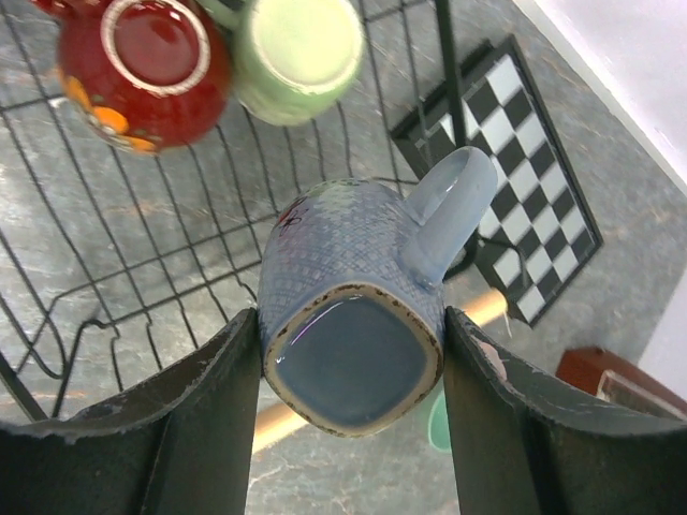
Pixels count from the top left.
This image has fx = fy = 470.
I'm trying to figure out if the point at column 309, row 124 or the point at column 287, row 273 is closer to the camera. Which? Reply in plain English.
Going with the point at column 287, row 273.
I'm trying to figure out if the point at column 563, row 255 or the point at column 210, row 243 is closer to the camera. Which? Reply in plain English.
Going with the point at column 210, row 243.
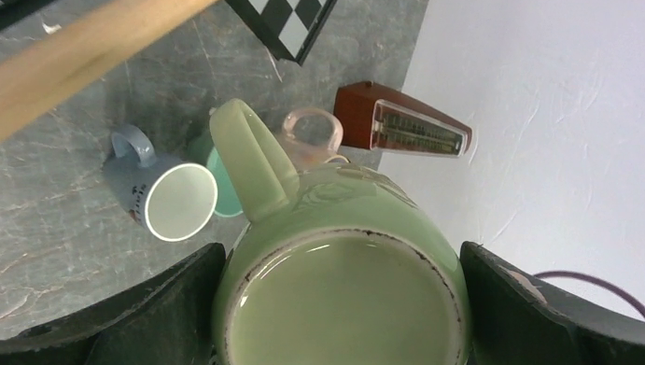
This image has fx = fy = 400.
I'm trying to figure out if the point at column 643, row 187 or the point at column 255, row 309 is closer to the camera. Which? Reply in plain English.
Going with the point at column 255, row 309.
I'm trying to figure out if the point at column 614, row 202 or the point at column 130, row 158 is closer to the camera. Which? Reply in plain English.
Going with the point at column 130, row 158.
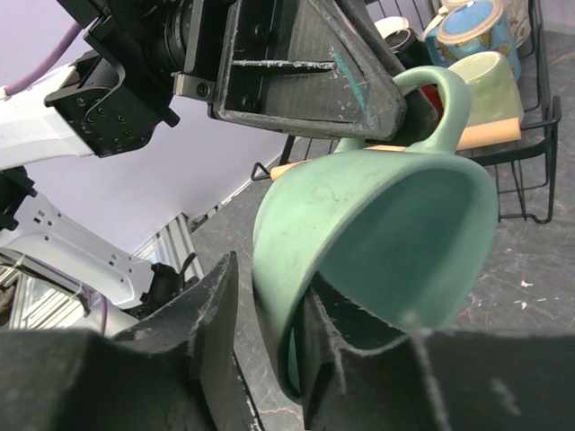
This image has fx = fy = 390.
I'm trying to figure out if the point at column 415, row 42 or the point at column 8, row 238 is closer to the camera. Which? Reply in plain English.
Going with the point at column 8, row 238.
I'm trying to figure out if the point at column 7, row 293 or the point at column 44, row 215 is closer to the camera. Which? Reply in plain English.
Going with the point at column 44, row 215.
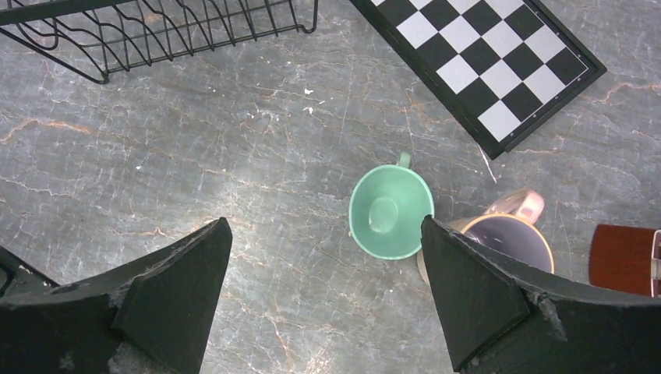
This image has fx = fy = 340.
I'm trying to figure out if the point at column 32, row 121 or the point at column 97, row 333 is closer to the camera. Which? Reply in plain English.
Going with the point at column 97, row 333.
